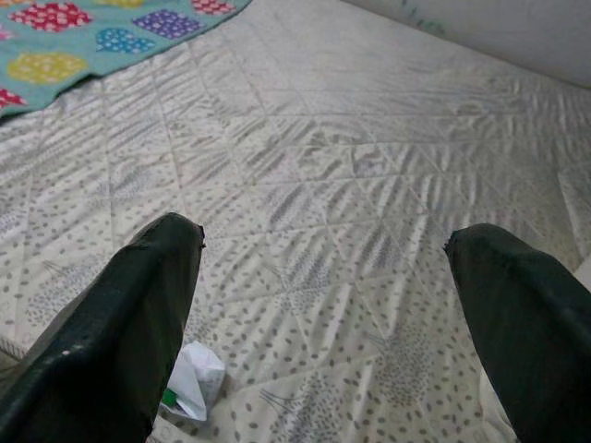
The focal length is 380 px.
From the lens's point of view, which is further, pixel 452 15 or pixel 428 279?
pixel 452 15

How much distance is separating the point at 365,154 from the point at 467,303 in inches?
24.23

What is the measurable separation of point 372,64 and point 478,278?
0.97 m

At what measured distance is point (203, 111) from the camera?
0.69 metres

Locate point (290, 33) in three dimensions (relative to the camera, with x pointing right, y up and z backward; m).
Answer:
(-0.011, 0.489, -0.986)

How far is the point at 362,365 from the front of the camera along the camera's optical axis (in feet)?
1.38

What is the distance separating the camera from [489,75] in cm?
104.3

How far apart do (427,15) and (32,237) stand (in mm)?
1225

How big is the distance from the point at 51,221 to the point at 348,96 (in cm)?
61.1

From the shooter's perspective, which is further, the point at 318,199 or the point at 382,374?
the point at 318,199

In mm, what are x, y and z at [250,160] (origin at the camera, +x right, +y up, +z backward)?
(-72, 97, -619)

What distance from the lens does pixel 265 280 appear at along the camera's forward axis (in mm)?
472

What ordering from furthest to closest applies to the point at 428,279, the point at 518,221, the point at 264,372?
the point at 518,221 > the point at 428,279 > the point at 264,372

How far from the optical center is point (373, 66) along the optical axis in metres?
0.94

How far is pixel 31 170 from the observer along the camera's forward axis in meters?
0.53

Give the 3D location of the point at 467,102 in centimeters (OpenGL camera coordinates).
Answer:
(42.1, 28.3, -91.1)

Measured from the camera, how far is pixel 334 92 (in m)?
0.82

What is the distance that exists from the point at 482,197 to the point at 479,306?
657mm

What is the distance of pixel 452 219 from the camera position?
2.029 feet

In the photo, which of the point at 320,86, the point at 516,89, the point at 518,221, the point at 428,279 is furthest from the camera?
the point at 516,89

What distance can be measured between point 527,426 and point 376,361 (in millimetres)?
381

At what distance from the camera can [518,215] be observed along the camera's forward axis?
2.165 feet

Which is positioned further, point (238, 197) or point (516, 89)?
point (516, 89)
